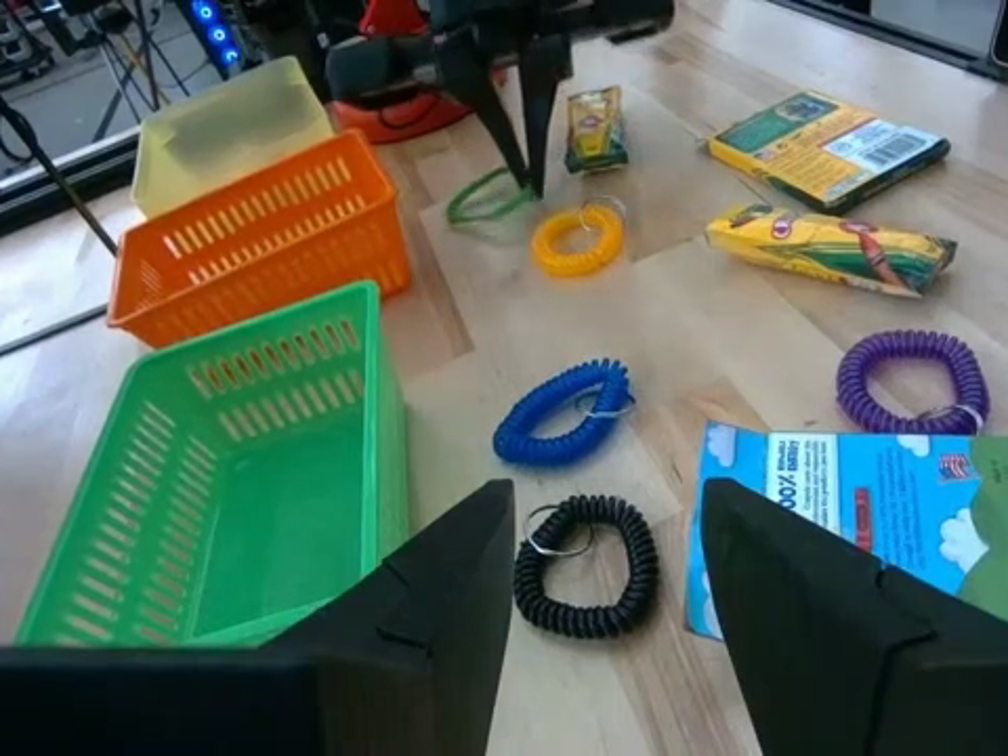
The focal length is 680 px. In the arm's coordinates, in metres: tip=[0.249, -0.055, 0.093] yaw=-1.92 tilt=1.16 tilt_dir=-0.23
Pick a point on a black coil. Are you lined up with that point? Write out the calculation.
Black coil: at (570, 620)
Where the gripper would land if it went straight down: (694, 734)
Offset right in the image ≈ -0.032 m
Offset up in the image ≈ 0.033 m
Image right, in the arm's axes = (cos(yaw), sin(yaw)) = (cos(-1.92), sin(-1.92)) = (-0.342, -0.940)
Image up, in the arm's axes = (-sin(yaw), cos(yaw)) = (0.940, -0.342)
Move = offset right * image right + offset up * image up = -0.032 * (-0.342, -0.940) + 0.033 * (0.940, -0.342) = (0.042, 0.019) m
New position = tip + move = (0.249, -0.055) + (0.042, 0.019) = (0.291, -0.036) m
Distance to move = sqrt(0.042^2 + 0.019^2) = 0.046 m
Lined up (within 0.02 m)? 0.046 >= 0.02, so no
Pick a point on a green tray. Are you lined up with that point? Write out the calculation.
Green tray: at (238, 513)
Where the gripper would land if it went straight down: (694, 734)
Offset right in the image ≈ -0.179 m
Offset up in the image ≈ 0.102 m
Image right, in the arm's axes = (cos(yaw), sin(yaw)) = (cos(-1.92), sin(-1.92)) = (-0.342, -0.940)
Image up, in the arm's axes = (-sin(yaw), cos(yaw)) = (0.940, -0.342)
Move = offset right * image right + offset up * image up = -0.179 * (-0.342, -0.940) + 0.102 * (0.940, -0.342) = (0.157, 0.133) m
New position = tip + move = (0.249, -0.055) + (0.157, 0.133) = (0.406, 0.078) m
Distance to move = sqrt(0.157^2 + 0.133^2) = 0.206 m
Lined up (within 0.02 m)? 0.206 >= 0.02, so no
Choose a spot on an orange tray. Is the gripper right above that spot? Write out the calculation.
Orange tray: at (284, 248)
Where the gripper would land if it went straight down: (694, 734)
Offset right in the image ≈ -0.158 m
Offset up in the image ≈ 0.213 m
Image right, in the arm's axes = (cos(yaw), sin(yaw)) = (cos(-1.92), sin(-1.92)) = (-0.342, -0.940)
Image up, in the arm's axes = (-sin(yaw), cos(yaw)) = (0.940, -0.342)
Move = offset right * image right + offset up * image up = -0.158 * (-0.342, -0.940) + 0.213 * (0.940, -0.342) = (0.254, 0.076) m
New position = tip + move = (0.249, -0.055) + (0.254, 0.076) = (0.503, 0.021) m
Distance to move = sqrt(0.254^2 + 0.076^2) = 0.265 m
Lined up (within 0.02 m)? 0.265 >= 0.02, so no
